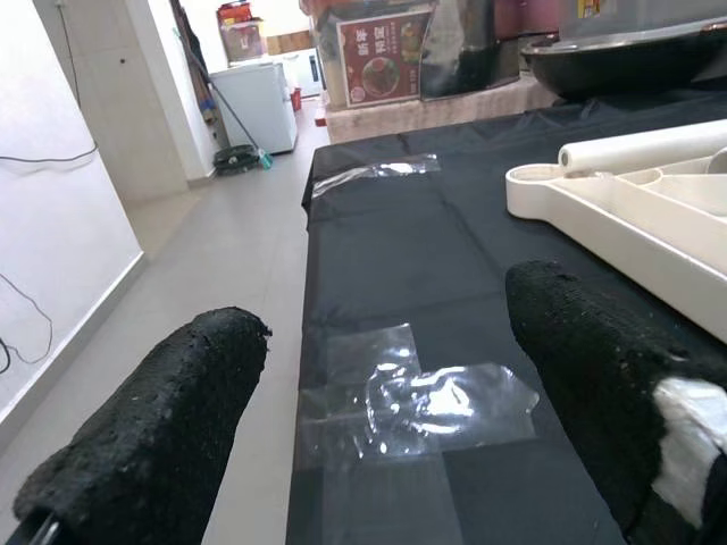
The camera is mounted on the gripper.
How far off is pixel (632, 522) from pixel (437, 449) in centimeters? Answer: 16
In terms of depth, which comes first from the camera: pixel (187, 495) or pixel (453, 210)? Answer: pixel (187, 495)
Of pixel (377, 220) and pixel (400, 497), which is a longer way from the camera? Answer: pixel (377, 220)
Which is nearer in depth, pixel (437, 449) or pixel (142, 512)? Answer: pixel (142, 512)
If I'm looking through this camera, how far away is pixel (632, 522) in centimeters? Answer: 7
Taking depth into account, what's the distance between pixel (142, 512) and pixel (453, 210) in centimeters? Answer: 44
